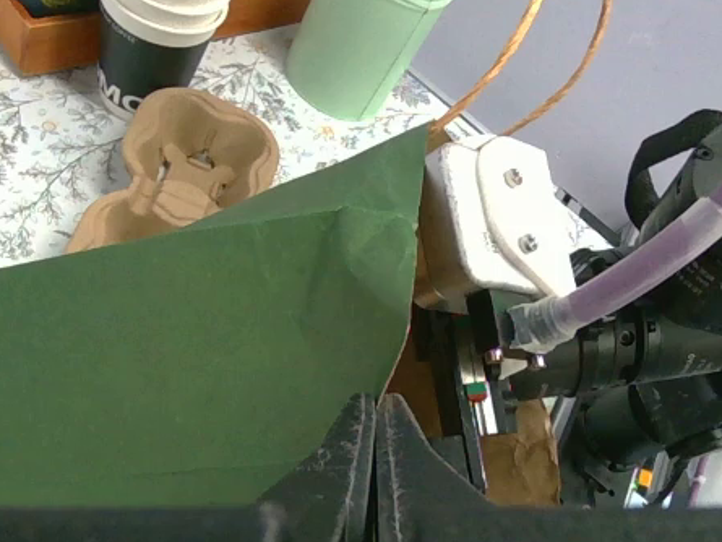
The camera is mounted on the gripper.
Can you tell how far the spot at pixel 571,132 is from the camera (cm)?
79.1 cm.

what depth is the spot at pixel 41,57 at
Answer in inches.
21.2 in.

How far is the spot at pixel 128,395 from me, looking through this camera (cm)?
16.6 cm.

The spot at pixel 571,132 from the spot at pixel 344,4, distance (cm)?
32.7 cm.

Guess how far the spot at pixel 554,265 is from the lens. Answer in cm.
19.1 cm.

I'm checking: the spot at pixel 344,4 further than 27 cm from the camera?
Yes.

